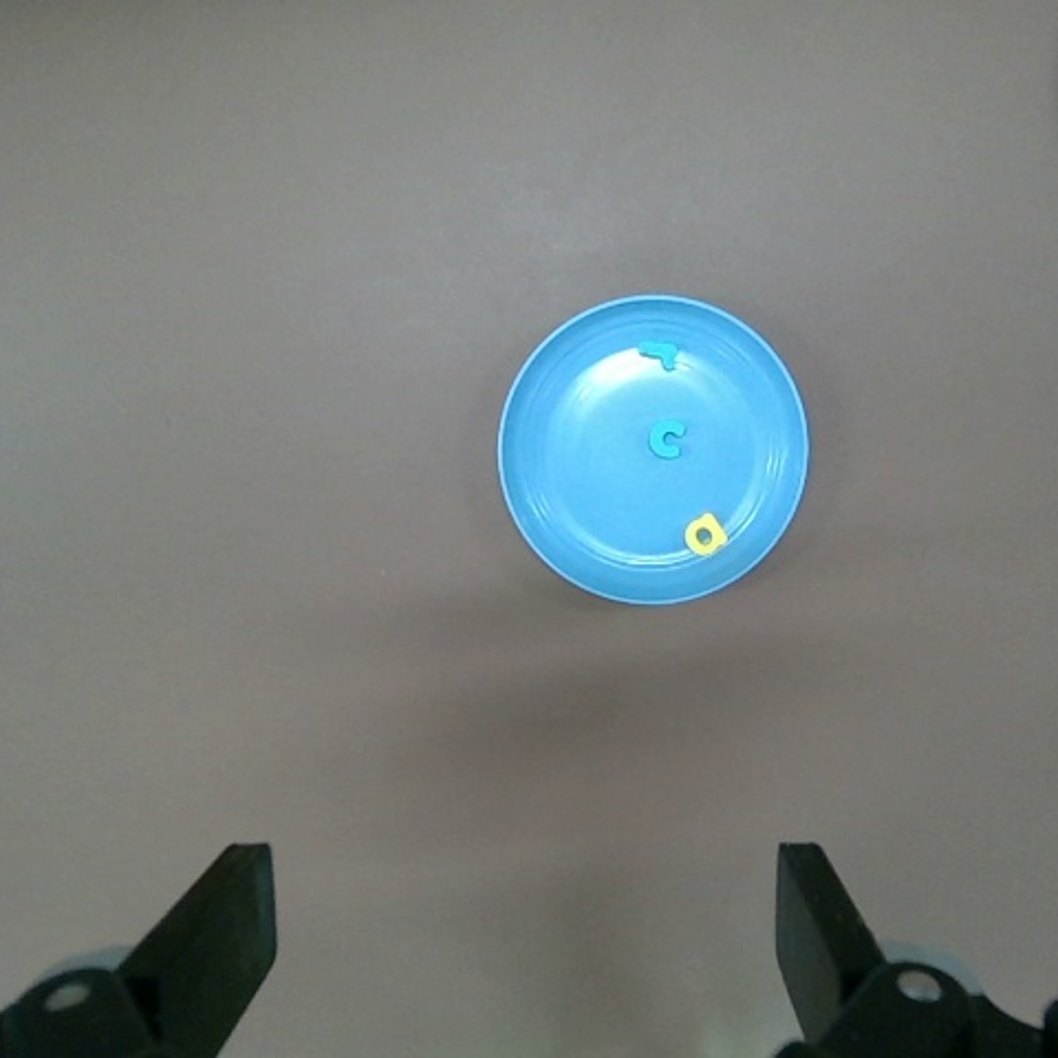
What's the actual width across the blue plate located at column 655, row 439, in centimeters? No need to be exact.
20 centimeters
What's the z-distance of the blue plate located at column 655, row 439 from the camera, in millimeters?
561 millimeters
